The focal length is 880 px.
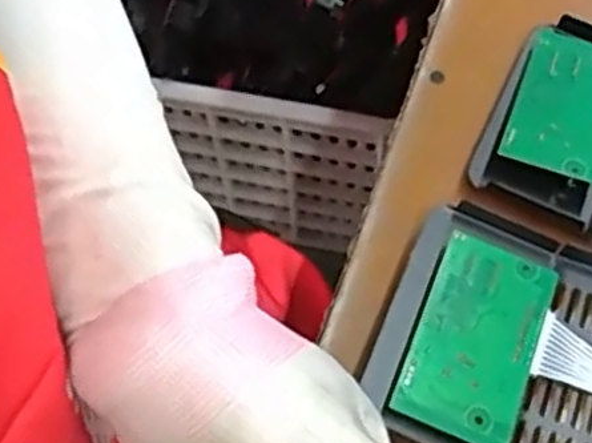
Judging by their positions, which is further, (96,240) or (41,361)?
(96,240)

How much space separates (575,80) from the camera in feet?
1.237

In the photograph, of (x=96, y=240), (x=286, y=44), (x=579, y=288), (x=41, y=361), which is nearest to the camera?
(x=41, y=361)

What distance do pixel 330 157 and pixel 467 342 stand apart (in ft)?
2.238

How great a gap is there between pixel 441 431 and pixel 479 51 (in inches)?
7.47

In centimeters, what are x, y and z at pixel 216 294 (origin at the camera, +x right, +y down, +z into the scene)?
(-2.4, 2.2, 26.8)

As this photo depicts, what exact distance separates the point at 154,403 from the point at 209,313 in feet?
0.109

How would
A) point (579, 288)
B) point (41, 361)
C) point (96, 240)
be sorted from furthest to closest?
1. point (579, 288)
2. point (96, 240)
3. point (41, 361)

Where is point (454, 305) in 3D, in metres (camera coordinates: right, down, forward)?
(0.059, 0.031, 0.326)

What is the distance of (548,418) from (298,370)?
0.370 feet

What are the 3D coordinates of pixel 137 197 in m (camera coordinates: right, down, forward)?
(-0.051, -0.008, 0.288)

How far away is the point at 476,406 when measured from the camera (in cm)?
31.2

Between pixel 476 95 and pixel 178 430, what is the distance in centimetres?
21.2

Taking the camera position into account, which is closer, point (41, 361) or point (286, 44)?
point (41, 361)

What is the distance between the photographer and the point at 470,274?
0.332 meters

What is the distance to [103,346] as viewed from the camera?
278 millimetres

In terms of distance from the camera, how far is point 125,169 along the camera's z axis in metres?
0.290

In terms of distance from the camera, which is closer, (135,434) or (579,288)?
(135,434)

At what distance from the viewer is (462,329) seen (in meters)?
0.322

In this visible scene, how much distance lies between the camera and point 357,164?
3.246 feet

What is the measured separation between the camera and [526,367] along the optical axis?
0.322m

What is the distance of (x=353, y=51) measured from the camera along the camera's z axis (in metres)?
0.877

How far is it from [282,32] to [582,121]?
586 millimetres
